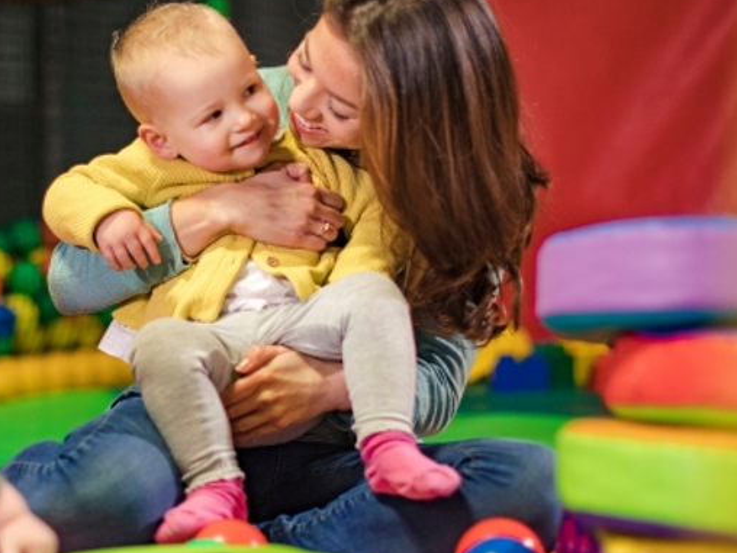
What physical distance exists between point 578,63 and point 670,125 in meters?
0.24

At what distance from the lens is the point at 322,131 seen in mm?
1499

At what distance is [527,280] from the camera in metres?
3.39

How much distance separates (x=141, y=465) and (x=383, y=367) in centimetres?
25

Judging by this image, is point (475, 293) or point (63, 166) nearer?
point (475, 293)

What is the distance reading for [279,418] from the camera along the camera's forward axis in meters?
1.46

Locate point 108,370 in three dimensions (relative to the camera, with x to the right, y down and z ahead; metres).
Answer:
(-0.54, 0.20, 3.16)

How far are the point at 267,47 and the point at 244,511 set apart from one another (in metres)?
1.96

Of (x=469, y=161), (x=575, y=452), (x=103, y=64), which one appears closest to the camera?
(x=575, y=452)

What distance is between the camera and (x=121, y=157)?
1.61 m

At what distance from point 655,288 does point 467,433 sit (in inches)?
60.4

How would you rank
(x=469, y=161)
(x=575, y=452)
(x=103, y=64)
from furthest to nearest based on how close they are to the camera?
(x=103, y=64)
(x=469, y=161)
(x=575, y=452)

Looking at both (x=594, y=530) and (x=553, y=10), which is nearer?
(x=594, y=530)

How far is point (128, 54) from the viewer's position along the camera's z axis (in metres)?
1.56

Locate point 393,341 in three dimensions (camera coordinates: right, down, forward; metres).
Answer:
(0.02, 0.06, 1.40)

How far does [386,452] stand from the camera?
1.35 meters

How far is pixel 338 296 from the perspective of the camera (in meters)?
1.46

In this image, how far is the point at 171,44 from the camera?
153 centimetres

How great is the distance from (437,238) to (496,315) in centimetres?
14

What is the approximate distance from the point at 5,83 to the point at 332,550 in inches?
82.8

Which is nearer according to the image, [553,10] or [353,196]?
[353,196]

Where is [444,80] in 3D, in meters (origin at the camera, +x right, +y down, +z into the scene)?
(0.07, -0.18, 1.45)

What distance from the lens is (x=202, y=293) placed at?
1.51m
